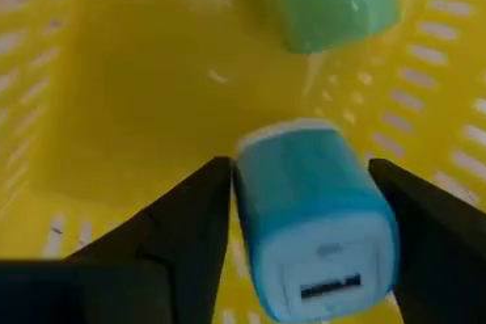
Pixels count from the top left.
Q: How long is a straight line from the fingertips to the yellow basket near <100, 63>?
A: Around 5.8 centimetres, I'd say.
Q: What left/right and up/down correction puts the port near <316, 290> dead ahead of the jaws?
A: 0.0 centimetres to the right and 0.5 centimetres down, then it's aligned.
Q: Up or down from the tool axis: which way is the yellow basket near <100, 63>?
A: To aim directly at the yellow basket near <100, 63>, the end effector must shift, in its own frame, up.
